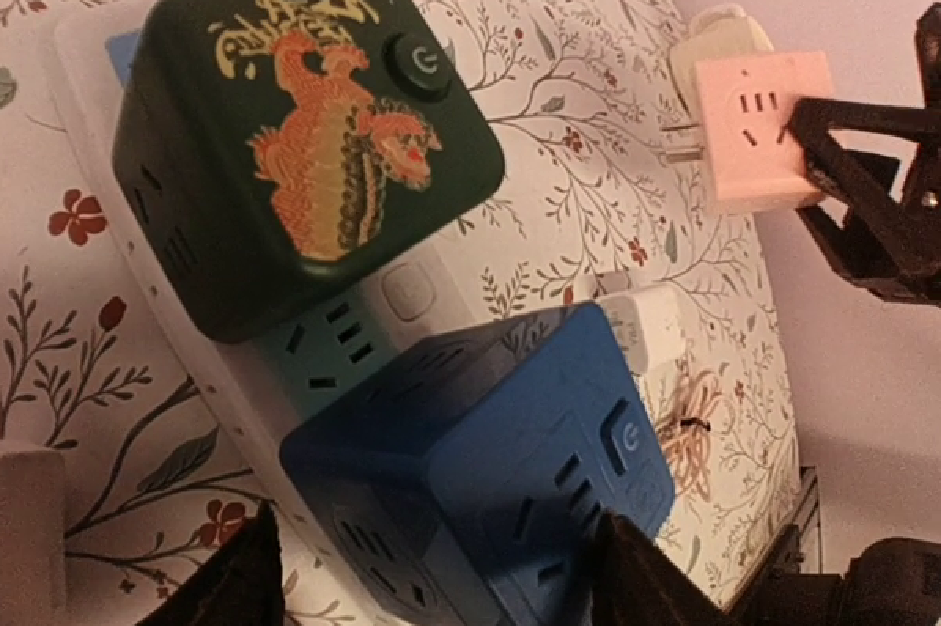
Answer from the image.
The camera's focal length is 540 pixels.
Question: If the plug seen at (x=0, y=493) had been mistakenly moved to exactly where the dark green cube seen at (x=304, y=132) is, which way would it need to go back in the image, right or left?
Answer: left

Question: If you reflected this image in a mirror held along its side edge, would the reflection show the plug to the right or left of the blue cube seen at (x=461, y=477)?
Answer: right

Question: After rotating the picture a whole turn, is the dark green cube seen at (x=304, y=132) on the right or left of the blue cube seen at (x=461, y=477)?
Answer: left

